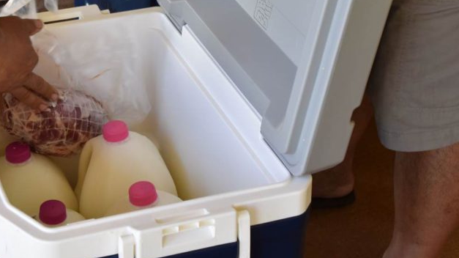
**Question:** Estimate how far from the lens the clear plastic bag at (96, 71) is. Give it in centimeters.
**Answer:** About 209 centimetres from the camera.

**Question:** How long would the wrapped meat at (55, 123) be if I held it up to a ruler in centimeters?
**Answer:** About 17 centimetres.

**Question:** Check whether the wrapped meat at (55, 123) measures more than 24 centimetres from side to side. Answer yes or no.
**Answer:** No

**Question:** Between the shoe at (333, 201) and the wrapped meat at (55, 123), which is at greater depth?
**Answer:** It would be the shoe.

